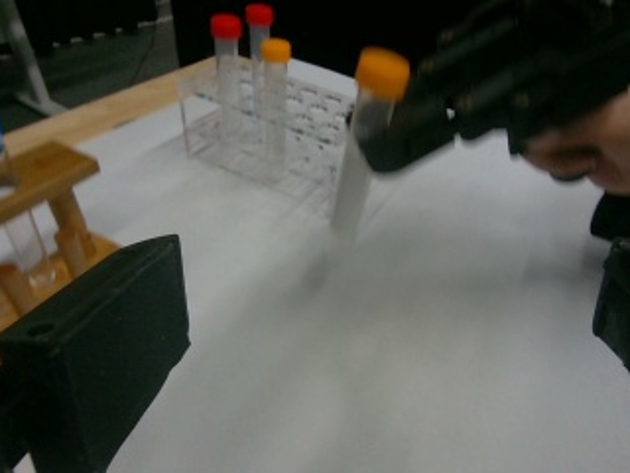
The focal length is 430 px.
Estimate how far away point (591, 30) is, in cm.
17.5
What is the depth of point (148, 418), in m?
0.22
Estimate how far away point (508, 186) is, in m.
0.43
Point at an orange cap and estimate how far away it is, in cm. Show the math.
Position in the image: (382, 71)
Opposite edges: (357, 65), (406, 81)
Size in pixels = √((406 − 357)² + (81 − 65)²) = 52 px
Actual size ≈ 2.0 cm
Distance from the camera = focal length × actual size / size in pixels = 430 × 2.0 / 52 = 16.5 cm
